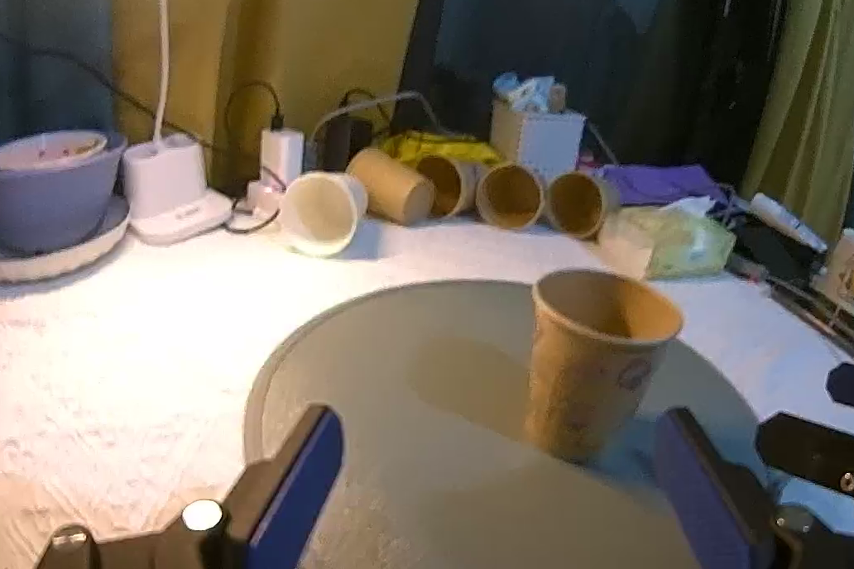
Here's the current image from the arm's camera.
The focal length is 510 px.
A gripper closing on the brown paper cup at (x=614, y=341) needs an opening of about 6 centimetres.
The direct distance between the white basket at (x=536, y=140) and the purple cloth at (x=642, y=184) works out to 17 centimetres.
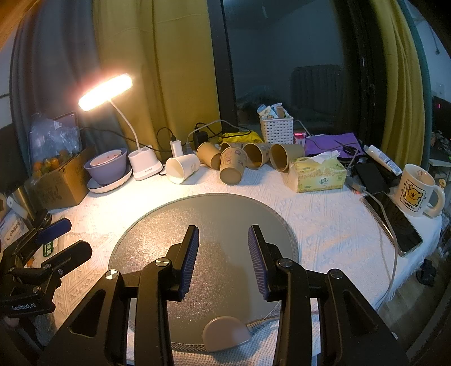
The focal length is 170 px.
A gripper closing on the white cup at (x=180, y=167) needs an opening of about 6 centimetres.
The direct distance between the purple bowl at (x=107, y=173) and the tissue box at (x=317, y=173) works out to 57 centimetres.
